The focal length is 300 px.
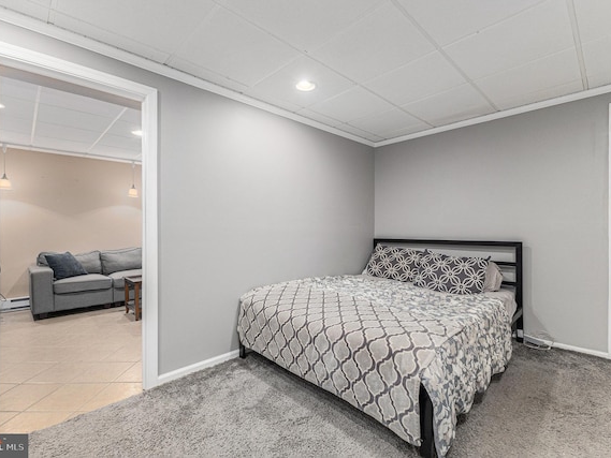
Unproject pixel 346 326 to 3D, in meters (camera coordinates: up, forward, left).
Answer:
(-0.64, 1.96, -0.26)

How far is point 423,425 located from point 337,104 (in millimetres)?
2744

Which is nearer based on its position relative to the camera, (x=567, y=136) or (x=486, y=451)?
(x=486, y=451)

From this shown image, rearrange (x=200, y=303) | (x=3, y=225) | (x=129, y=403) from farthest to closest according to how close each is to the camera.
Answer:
(x=3, y=225), (x=200, y=303), (x=129, y=403)

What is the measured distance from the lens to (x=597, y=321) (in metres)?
2.78

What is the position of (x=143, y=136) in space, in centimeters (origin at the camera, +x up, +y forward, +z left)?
(70, 223, 123)

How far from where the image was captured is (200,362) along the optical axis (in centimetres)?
254

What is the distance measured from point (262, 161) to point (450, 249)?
2.49 meters

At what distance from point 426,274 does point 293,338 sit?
71.2 inches

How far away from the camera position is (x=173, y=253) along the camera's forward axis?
2375 millimetres

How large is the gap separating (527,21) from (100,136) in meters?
4.83

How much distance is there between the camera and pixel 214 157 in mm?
2628

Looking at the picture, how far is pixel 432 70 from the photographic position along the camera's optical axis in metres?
2.39

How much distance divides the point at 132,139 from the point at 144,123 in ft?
8.25

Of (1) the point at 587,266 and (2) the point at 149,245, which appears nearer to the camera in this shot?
(2) the point at 149,245

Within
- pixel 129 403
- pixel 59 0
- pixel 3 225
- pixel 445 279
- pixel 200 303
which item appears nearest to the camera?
pixel 59 0

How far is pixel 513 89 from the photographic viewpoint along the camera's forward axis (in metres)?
2.73

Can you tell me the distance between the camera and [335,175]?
3.83 m

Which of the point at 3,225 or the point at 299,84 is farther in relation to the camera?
the point at 3,225

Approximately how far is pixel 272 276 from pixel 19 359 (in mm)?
2457

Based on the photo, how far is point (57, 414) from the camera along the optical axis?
1914 millimetres

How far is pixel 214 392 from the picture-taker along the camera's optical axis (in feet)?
7.18

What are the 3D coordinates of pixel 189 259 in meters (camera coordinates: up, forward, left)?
(-0.25, 2.47, 0.97)
